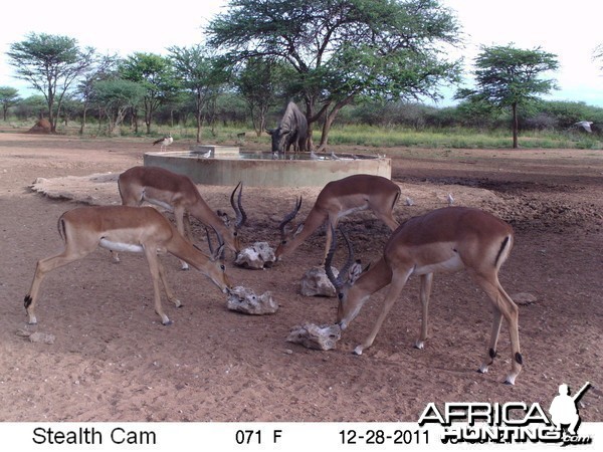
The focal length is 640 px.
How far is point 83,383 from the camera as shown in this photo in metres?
4.39

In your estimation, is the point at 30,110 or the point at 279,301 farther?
the point at 30,110

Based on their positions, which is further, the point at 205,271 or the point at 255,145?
the point at 255,145

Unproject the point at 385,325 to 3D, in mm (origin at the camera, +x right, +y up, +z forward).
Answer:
(766, -912, 5848)

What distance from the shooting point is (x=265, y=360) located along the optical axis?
4.91 metres

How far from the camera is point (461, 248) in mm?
4773

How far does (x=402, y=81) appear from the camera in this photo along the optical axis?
21.5 m

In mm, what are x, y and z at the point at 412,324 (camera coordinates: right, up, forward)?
(1024, -913, 5910)

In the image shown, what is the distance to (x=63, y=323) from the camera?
221 inches

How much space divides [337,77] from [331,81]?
342mm

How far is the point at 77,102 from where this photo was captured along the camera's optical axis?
175ft

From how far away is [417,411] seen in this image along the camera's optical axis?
408 cm

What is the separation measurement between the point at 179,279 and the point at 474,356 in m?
3.54

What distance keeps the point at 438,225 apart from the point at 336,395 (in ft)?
5.09

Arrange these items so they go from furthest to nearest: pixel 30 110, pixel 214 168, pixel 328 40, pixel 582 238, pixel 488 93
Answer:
pixel 30 110 → pixel 488 93 → pixel 328 40 → pixel 214 168 → pixel 582 238

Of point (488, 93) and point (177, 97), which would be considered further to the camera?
point (177, 97)

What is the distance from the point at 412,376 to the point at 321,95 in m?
19.7

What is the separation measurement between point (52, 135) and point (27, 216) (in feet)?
106

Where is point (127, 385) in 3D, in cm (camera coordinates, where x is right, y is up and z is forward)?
(-119, -109, 438)

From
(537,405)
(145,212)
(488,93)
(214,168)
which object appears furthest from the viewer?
(488,93)

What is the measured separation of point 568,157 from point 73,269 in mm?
23690

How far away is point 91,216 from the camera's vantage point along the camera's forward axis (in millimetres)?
5723

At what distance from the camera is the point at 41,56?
45.7 meters
